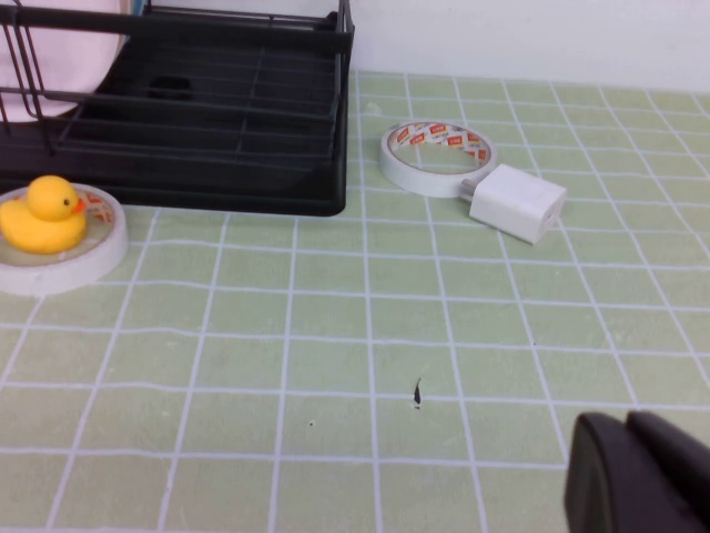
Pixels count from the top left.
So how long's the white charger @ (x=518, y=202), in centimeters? Approximately 7.4 centimeters.
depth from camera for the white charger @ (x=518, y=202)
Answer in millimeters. Approximately 472 millimeters.
